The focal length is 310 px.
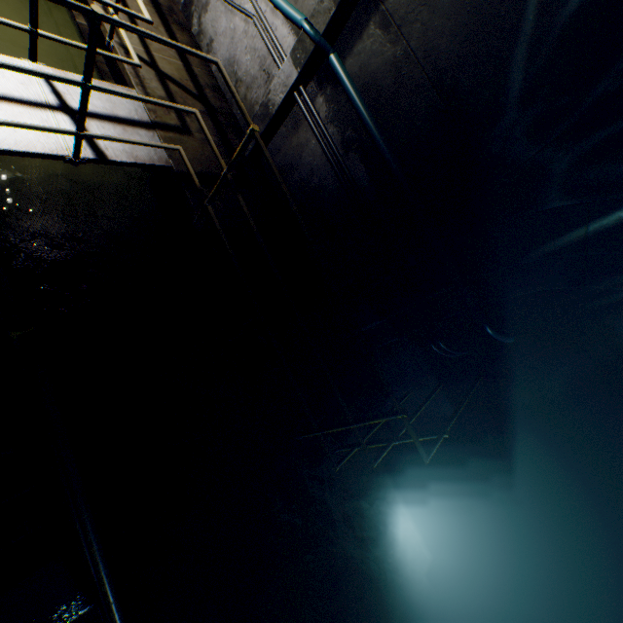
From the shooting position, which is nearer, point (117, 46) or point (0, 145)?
point (0, 145)

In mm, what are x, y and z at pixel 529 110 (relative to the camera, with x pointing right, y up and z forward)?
(1581, 1461, 2264)

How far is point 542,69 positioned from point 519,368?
2606 millimetres

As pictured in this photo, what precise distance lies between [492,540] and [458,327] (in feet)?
9.24

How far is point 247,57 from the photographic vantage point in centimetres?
418

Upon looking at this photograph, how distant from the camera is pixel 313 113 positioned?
3.59m

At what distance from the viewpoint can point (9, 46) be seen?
153 inches

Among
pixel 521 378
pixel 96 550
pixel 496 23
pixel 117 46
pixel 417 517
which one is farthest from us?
pixel 417 517

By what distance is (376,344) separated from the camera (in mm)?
4039

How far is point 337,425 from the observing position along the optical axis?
107 inches

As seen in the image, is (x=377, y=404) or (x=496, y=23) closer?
(x=496, y=23)

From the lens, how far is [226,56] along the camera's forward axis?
14.5 feet

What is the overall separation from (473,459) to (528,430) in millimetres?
803

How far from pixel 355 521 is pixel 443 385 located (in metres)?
2.22

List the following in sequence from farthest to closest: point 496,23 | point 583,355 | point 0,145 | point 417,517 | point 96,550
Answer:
point 417,517 > point 583,355 > point 0,145 > point 496,23 > point 96,550

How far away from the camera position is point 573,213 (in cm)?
237

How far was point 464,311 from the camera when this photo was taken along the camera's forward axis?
11.5 feet

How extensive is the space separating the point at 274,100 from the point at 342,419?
3865 millimetres

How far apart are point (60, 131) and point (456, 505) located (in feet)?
19.4

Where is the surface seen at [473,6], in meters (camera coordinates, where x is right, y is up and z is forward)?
(1.20, 2.26, 2.30)

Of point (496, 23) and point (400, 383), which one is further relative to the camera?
point (400, 383)

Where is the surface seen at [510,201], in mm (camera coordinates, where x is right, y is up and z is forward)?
(1655, 910, 2590)

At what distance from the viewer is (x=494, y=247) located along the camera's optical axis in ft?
9.07
